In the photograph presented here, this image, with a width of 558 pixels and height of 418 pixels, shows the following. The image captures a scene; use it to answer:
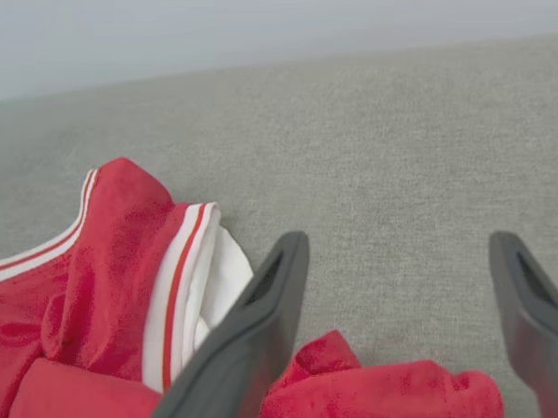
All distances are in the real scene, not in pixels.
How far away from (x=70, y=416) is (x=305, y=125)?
0.726 ft

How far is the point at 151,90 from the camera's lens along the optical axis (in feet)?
1.55

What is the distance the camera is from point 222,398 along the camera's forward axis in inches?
2.79

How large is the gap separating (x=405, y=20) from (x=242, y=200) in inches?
14.52

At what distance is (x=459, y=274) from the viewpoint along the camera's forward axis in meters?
0.21

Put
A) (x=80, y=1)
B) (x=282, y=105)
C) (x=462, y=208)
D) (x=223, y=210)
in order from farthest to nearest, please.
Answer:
1. (x=80, y=1)
2. (x=282, y=105)
3. (x=223, y=210)
4. (x=462, y=208)

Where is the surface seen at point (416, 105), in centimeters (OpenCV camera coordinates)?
(9.5, -7.4, 31.2)

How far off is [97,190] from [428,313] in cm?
18.8

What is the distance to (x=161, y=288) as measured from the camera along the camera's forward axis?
24.4cm

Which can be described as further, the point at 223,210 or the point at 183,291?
the point at 223,210

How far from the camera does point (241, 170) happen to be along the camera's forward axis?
32.0cm

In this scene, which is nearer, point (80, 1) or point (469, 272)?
point (469, 272)

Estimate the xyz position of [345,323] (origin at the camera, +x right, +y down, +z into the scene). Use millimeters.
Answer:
(31, 53, 212)

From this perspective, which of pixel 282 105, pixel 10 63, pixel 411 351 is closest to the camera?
pixel 411 351

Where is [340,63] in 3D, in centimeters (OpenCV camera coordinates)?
(5.3, -12.8, 40.0)

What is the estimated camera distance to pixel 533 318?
0.240ft

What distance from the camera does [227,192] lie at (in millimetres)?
309

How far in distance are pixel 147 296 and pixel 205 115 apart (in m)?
0.19

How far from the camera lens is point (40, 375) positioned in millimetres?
216

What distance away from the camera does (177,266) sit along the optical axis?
250 millimetres

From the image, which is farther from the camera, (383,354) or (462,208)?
(462,208)

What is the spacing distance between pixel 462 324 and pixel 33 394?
18.2 centimetres

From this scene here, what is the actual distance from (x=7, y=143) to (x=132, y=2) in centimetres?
27.2
